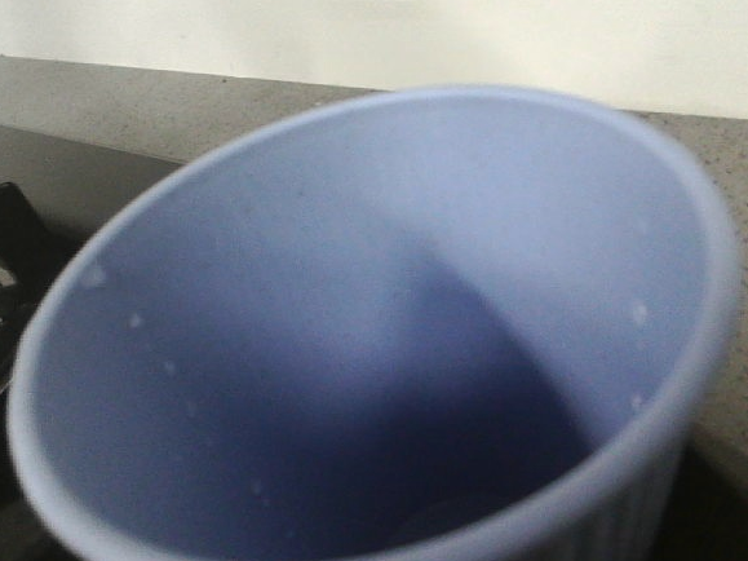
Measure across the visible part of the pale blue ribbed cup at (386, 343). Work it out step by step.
True size ≈ 7.7 cm
Edges: (22, 343), (727, 343)
Size in the image = 727 - 22 = 705 px
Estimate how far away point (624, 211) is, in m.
0.08
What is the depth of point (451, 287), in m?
0.12
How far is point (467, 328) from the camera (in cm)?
11.8
